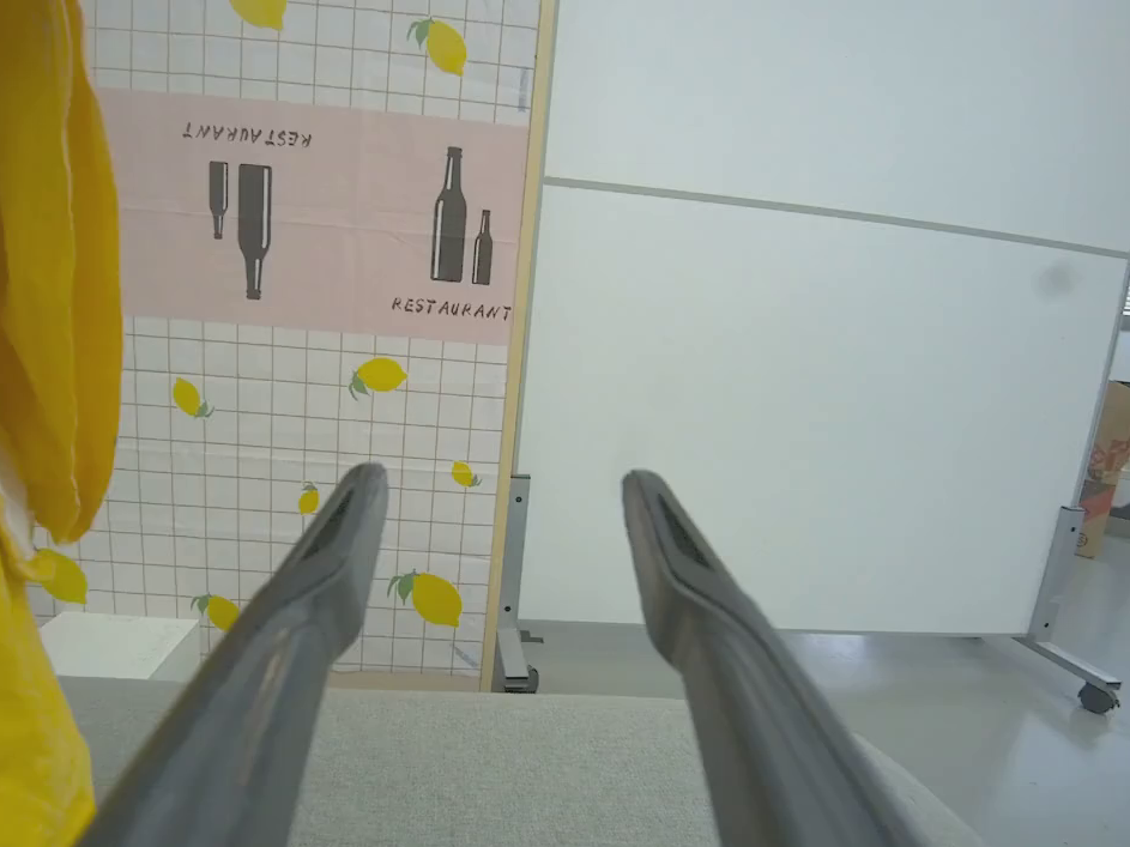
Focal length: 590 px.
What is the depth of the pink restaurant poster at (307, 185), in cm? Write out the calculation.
Physical size ≈ 29.8 cm
Edge pixels: (296, 327), (314, 106)
Size in the image = √((314 - 296)² + (327 - 106)²) = 222 px
Depth = focal length · physical size / size in the image = 590 · 29.8 / 222 = 79.2 cm
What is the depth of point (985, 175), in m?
1.014
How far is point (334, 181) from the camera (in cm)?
80.7
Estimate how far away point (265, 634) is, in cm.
7.1
